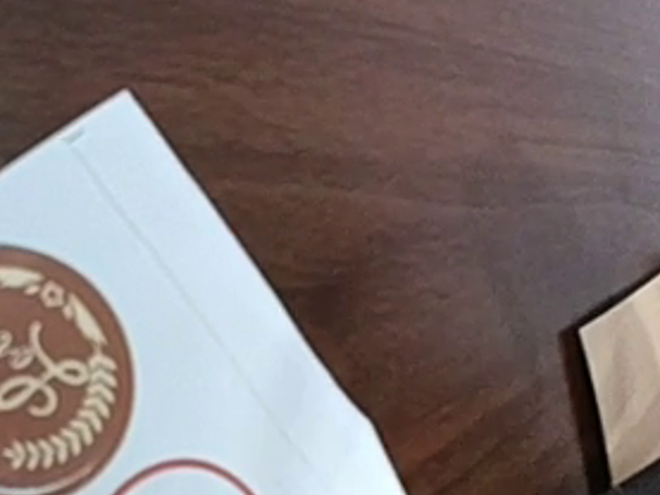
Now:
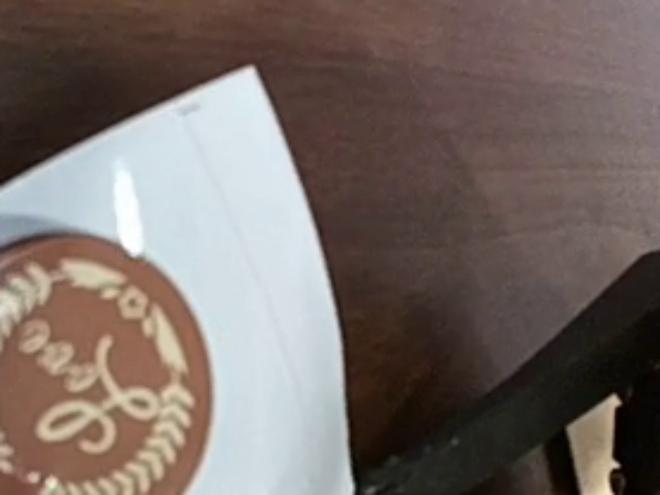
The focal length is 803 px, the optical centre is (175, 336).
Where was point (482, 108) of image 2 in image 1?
[518, 85]
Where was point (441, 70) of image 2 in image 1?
[482, 47]
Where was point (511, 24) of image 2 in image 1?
[545, 13]
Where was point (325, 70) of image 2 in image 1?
[378, 37]
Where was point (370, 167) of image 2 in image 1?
[418, 128]
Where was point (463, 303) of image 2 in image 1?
[500, 260]
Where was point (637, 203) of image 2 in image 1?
out of view
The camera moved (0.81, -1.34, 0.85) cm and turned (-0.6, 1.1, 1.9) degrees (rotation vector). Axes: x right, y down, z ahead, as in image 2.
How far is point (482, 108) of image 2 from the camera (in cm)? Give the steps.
Match in image 1: (518, 85)
Lens distortion: too large to triangulate
Estimated depth ≈ 16.8 cm
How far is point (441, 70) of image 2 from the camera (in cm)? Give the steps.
Match in image 1: (482, 47)
Lens distortion: too large to triangulate
Estimated depth ≈ 16.1 cm
